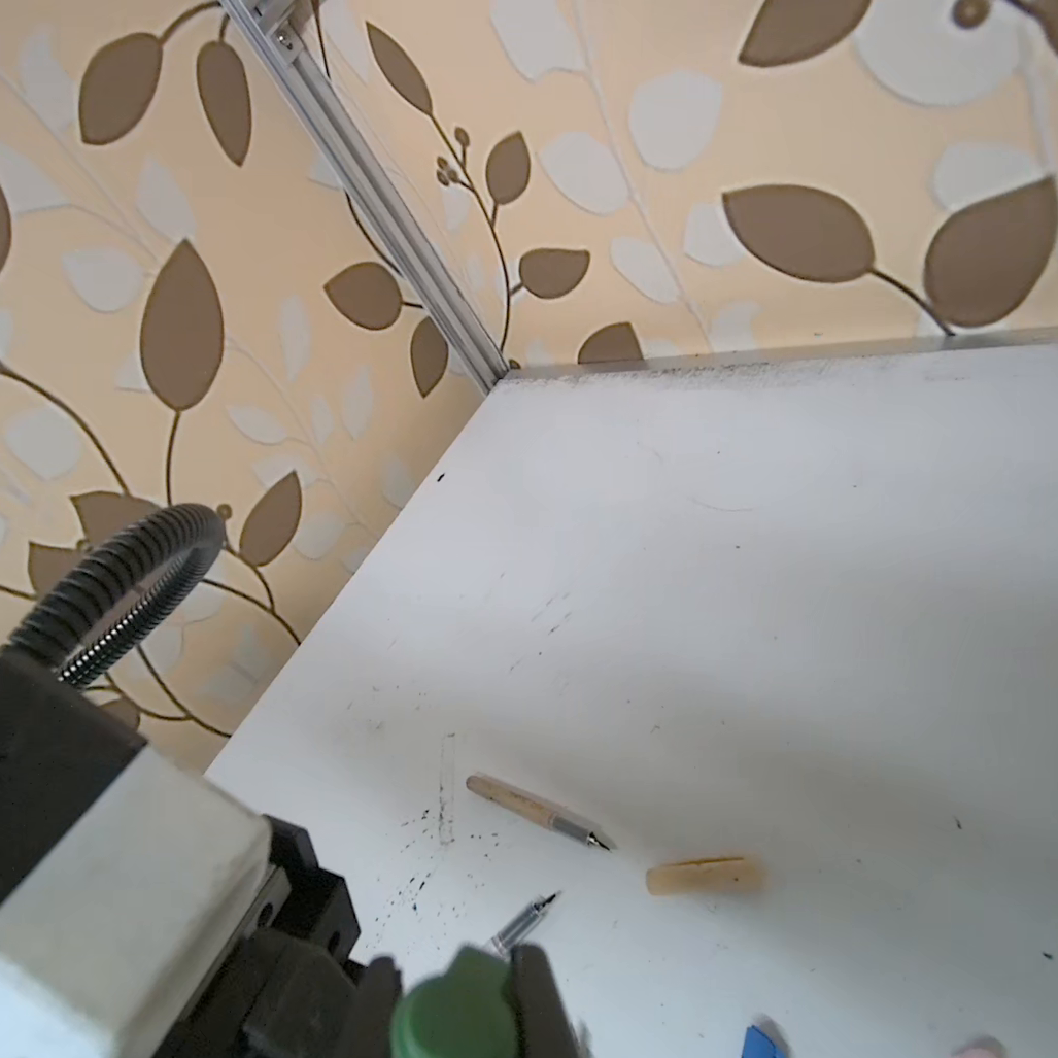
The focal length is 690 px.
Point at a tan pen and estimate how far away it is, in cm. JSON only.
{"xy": [488, 787], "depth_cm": 47.4}
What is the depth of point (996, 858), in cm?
29.4
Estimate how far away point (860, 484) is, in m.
0.447
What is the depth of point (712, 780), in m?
0.389
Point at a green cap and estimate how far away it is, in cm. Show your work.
Location: (454, 1027)
Endpoints: (391, 1037), (517, 1030)
Span in pixels = sqrt((517 - 391)^2 + (1037 - 1030)^2) = 126 px
Actual span ≈ 1.3 cm
Depth = focal length * actual span / span in pixels = 690 * 1.3 / 126 = 7.1 cm
